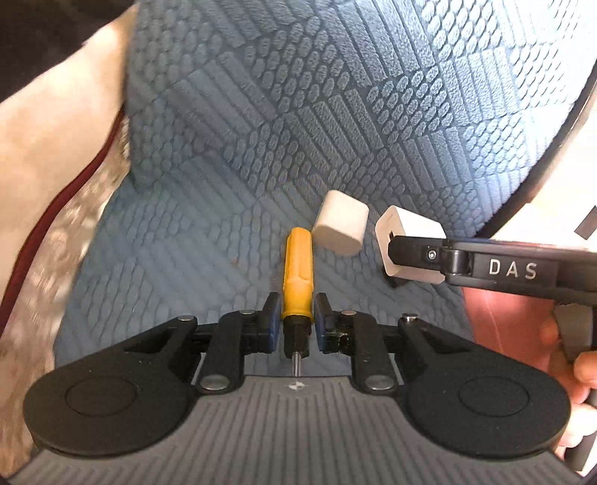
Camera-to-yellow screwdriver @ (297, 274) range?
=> 16.1 centimetres
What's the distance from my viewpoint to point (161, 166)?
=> 19.8 centimetres
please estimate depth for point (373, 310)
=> 21.9 centimetres
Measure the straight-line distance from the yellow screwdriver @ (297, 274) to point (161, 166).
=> 13.7 centimetres
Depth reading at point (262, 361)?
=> 16.6 centimetres
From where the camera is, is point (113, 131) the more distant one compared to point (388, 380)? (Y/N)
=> Y
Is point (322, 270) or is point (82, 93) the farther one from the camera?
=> point (322, 270)
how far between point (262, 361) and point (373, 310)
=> 10.2 centimetres
